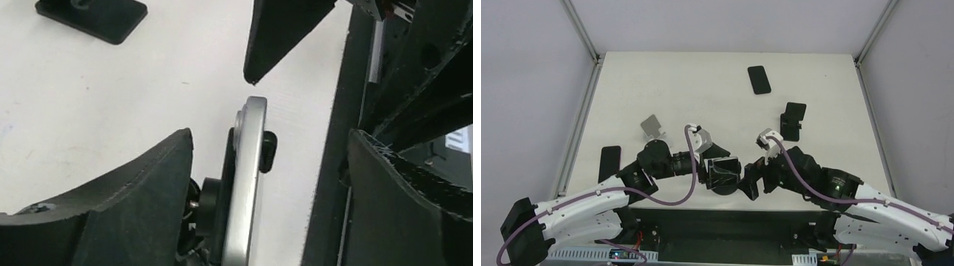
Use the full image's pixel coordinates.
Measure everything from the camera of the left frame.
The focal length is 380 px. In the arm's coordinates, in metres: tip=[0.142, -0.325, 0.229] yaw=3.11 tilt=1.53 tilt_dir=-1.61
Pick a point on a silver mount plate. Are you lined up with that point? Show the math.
Silver mount plate: pixel (244, 185)
Spot straight below the gripper: (228, 265)
Offset right in the picture ≈ -0.007 m (as if seen from straight overhead; perspective puts the point's pixel right of the landing spot)
Offset up in the picture ≈ -0.016 m (as if seen from straight overhead; perspective puts the point's pixel above the landing spot)
Picture right, in the arm's axes = (cos(yaw), sin(yaw)) = (cos(3.11), sin(3.11)) = (-1.000, 0.032)
Picture up, in the arm's axes = (-sin(yaw), cos(yaw)) = (-0.032, -1.000)
Move = offset right · picture right + offset up · picture up = -0.007 · (-1.000, 0.032) + (-0.016) · (-0.032, -1.000) = (0.008, 0.016) m
Goal = tip + move = (0.142, -0.325) + (0.008, 0.016) = (0.150, -0.309) m
Length of the move = √(0.008² + 0.016²) = 0.018 m
Lined up (within 0.02 m)? 0.018 < 0.02, so yes
